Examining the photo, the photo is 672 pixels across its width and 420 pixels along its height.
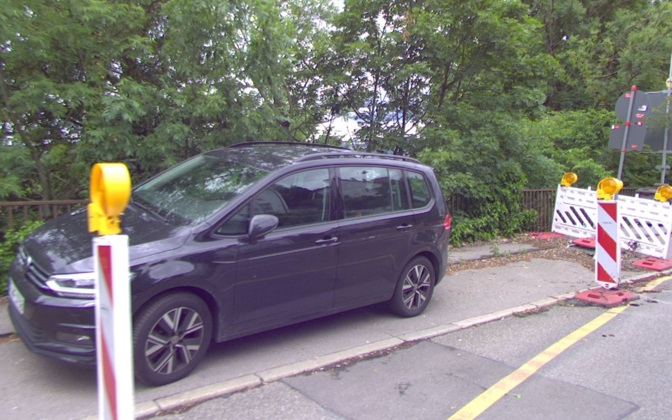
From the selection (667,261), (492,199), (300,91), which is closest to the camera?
(667,261)

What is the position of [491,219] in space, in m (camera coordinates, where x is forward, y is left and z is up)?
(10.02, -2.97, -0.17)

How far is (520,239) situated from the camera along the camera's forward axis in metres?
10.1

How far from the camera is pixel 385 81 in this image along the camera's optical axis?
9858 millimetres

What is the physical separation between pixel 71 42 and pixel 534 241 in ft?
27.7

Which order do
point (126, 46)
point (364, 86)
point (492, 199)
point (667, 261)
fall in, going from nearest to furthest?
1. point (126, 46)
2. point (667, 261)
3. point (492, 199)
4. point (364, 86)

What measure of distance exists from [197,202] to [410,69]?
202 inches

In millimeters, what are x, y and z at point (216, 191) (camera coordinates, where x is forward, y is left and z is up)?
(5393, 1302, 189)

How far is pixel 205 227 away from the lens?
12.0ft

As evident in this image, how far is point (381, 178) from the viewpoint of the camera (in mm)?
5327

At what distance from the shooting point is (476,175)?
9.81 metres

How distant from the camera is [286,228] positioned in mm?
4199

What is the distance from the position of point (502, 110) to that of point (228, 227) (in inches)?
297

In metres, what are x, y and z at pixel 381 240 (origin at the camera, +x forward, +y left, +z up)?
(4.90, -0.42, -0.27)

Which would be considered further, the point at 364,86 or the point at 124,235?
the point at 364,86

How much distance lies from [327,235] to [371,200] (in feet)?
3.90

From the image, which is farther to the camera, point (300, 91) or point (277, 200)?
point (300, 91)

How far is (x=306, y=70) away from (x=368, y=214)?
7.17m

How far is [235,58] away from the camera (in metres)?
6.05

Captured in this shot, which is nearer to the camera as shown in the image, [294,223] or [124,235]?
[124,235]

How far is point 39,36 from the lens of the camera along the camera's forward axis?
17.2 feet

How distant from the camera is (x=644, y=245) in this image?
959 cm

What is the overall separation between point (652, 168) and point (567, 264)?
10750mm
